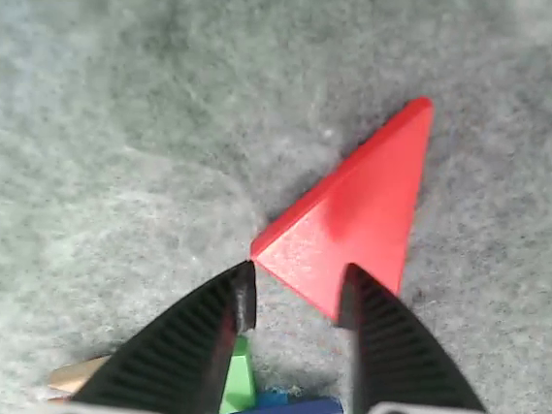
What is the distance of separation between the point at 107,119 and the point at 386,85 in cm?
7.8

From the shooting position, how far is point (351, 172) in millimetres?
124

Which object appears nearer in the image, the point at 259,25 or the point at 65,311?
the point at 259,25

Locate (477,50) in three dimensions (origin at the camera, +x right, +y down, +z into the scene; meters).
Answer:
(0.053, -0.041, 0.114)

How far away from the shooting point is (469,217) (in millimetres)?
142

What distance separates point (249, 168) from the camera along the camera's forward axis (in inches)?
5.18

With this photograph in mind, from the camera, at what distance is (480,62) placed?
116mm

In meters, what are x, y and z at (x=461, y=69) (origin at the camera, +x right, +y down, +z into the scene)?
(0.050, -0.037, 0.117)

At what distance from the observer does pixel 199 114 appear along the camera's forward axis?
0.123 m

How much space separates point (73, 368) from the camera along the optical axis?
0.175 meters

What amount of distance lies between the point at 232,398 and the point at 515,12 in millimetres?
165

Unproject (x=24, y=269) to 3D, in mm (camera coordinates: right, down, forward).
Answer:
(-85, 21, 151)

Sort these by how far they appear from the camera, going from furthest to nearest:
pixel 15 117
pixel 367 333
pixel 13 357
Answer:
pixel 13 357
pixel 15 117
pixel 367 333

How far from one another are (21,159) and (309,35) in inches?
3.51

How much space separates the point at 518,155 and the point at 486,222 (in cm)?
2.4

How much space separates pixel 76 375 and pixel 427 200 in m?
0.147

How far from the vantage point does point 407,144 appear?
120 mm

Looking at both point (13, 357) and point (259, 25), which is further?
point (13, 357)

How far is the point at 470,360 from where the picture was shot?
7.04 inches

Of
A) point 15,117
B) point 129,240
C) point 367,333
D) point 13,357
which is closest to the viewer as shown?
point 367,333

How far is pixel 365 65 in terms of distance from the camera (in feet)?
0.380

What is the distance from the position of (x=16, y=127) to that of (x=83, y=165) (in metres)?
0.020

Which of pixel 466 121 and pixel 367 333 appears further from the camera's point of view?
pixel 466 121
